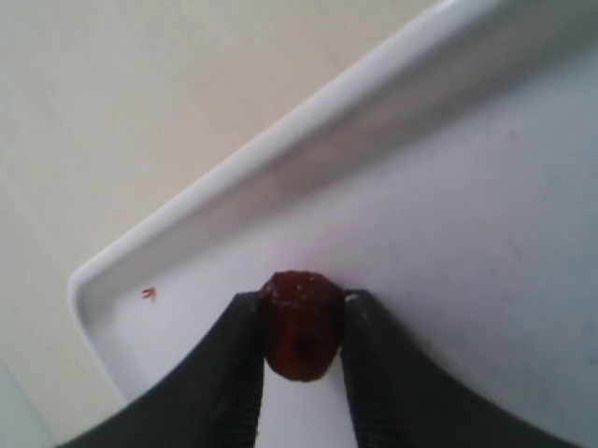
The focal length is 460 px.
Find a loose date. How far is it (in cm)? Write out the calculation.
Location: (300, 325)
Edge pixels: (302, 271), (302, 382)
Size in pixels = 382 - 271 = 111 px
Real size ≈ 2.7 cm
Depth = focal length * real size / size in pixels = 460 * 2.7 / 111 = 11.2 cm
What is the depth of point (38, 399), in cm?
31.2
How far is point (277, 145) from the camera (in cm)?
11.2
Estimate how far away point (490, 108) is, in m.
0.09
